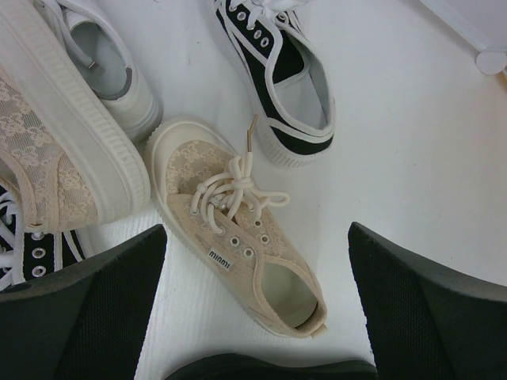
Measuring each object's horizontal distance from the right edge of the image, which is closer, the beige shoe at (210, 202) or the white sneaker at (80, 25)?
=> the beige shoe
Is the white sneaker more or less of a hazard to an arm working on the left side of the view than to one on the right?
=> more
